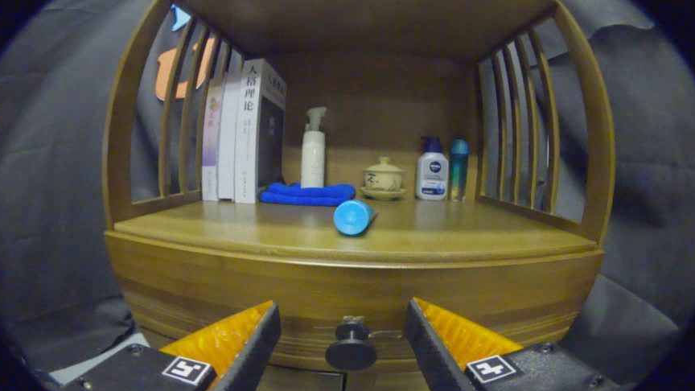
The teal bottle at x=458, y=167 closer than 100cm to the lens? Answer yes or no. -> Yes.
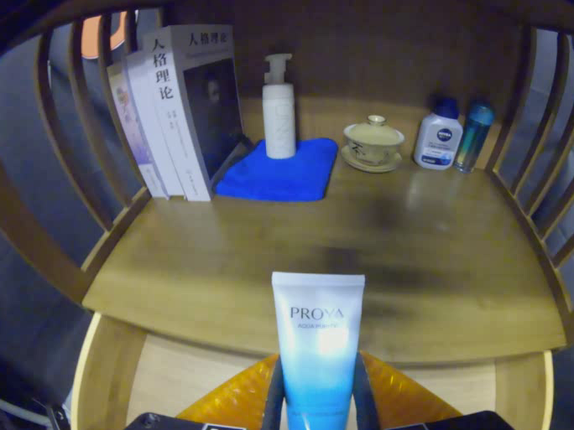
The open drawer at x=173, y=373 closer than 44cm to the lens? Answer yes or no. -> Yes.
